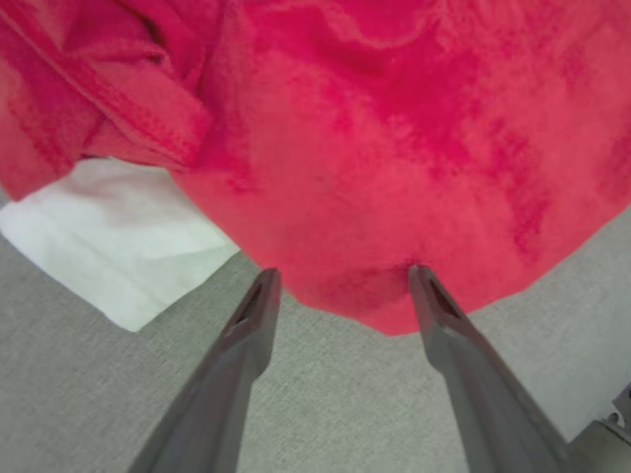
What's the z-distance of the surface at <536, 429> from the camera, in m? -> 0.052 m
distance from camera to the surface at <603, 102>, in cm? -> 12.9 cm
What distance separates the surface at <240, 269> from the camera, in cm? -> 16.7 cm
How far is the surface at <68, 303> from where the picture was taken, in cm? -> 17.6 cm
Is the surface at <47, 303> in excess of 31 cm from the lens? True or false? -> False
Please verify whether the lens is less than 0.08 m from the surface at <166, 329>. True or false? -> False
